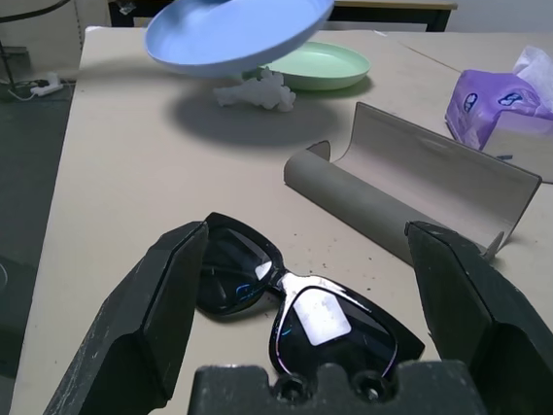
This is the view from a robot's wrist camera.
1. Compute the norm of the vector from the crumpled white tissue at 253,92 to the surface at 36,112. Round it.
roughly 201 cm
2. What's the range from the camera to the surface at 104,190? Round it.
roughly 27 cm
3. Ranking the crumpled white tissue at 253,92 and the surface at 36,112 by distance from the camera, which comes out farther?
the surface at 36,112
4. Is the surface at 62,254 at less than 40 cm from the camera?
yes
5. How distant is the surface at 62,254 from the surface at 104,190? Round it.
roughly 7 cm
